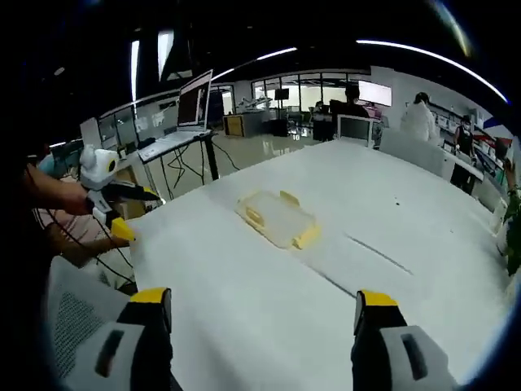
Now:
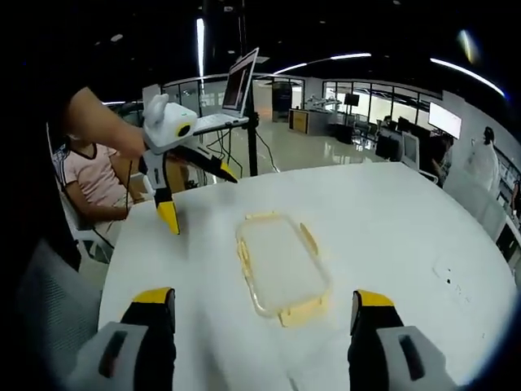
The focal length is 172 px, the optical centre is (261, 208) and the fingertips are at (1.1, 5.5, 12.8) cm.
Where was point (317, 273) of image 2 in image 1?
[303, 216]
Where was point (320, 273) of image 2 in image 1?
[305, 215]
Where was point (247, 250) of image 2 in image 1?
[256, 212]
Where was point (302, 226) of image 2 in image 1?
[281, 192]
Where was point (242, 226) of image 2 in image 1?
[239, 205]
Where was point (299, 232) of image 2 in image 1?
[278, 198]
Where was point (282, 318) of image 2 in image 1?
[297, 243]
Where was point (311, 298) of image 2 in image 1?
[307, 227]
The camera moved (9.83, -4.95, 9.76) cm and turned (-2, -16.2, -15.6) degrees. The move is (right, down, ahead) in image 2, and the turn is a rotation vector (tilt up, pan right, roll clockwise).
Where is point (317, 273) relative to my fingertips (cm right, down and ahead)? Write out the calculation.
Match in image 1: (303, 216)
Lens distortion: too large to triangulate
Estimated depth ≈ 22.3 cm
Right of the camera ≈ 7.9 cm
Down from the camera ≈ 9.3 cm
From the fingertips = (right, down, depth) − fingertips = (7.9, 9.3, 22.3) − (1.1, 5.5, 12.8) = (6.8, 3.8, 9.5) cm
Between the fingers? no
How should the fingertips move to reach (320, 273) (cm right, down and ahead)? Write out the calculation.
Match in image 1: (305, 215)
Lens distortion: too large to triangulate
Estimated depth ≈ 22.2 cm
Right of the camera ≈ 8.4 cm
Down from the camera ≈ 9.3 cm
From the fingertips = (right, down, depth) − fingertips = (8.4, 9.3, 22.2) − (1.1, 5.5, 12.8) = (7.3, 3.8, 9.4) cm
Between the fingers? no
